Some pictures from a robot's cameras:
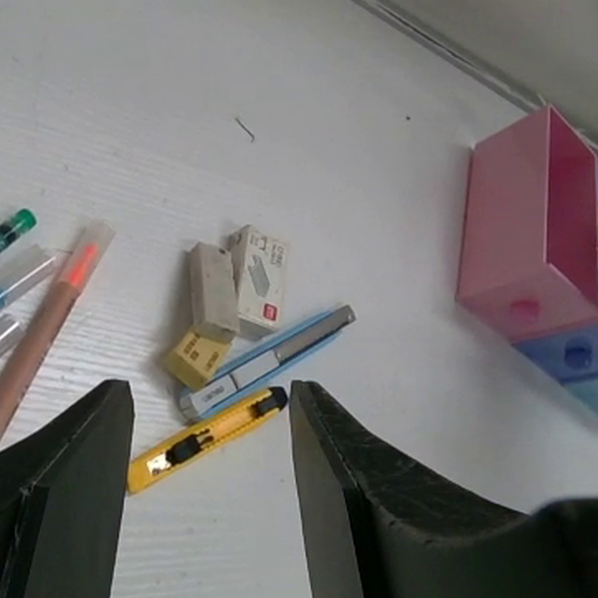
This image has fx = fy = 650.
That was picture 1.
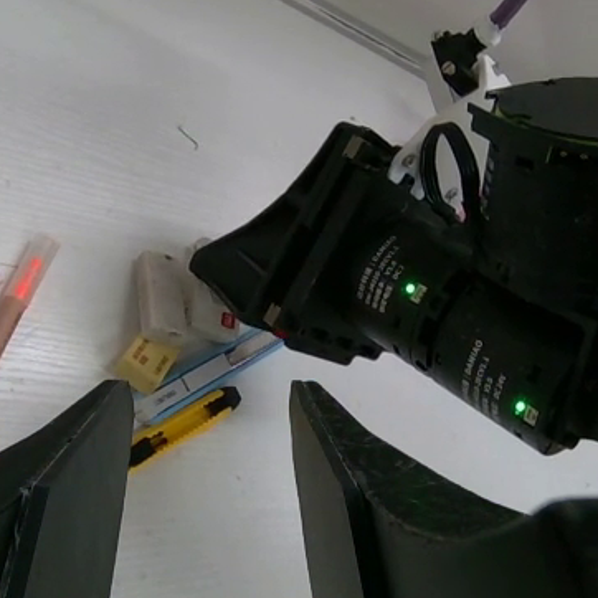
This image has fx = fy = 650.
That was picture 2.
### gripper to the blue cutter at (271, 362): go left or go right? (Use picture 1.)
right

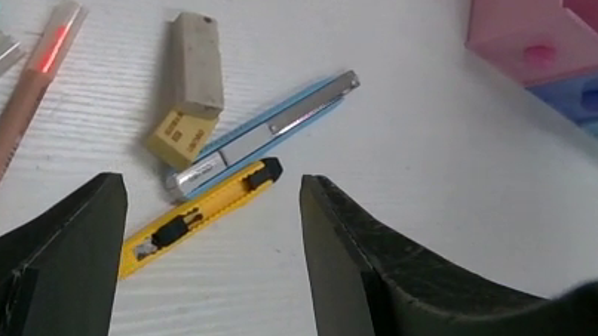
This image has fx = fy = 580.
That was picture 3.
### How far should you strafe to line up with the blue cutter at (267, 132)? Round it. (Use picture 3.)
That's 1 inch right.

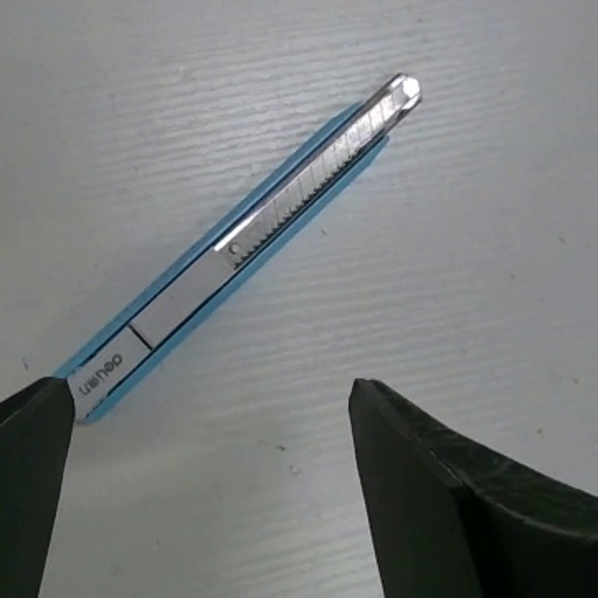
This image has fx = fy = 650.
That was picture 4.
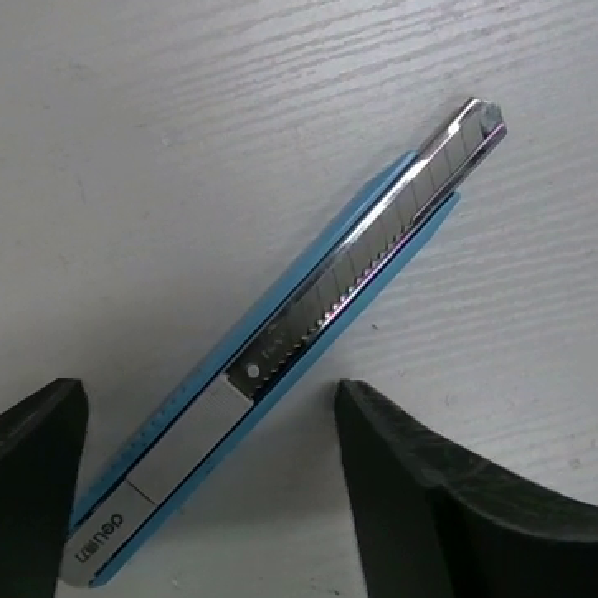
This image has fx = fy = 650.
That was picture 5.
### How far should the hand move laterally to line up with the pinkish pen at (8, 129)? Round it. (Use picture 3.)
3 inches left, more or less.

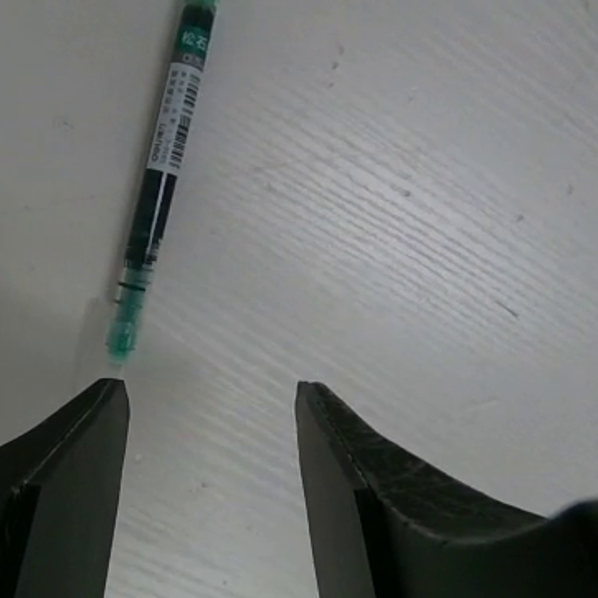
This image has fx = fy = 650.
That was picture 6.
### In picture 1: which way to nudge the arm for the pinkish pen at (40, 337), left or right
Left, that's it.

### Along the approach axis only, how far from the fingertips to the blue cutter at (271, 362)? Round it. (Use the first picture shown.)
About 5 inches, forward only.

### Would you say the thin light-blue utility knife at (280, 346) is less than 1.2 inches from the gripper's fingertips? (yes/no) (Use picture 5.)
yes

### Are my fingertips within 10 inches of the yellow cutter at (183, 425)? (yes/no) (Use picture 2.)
yes

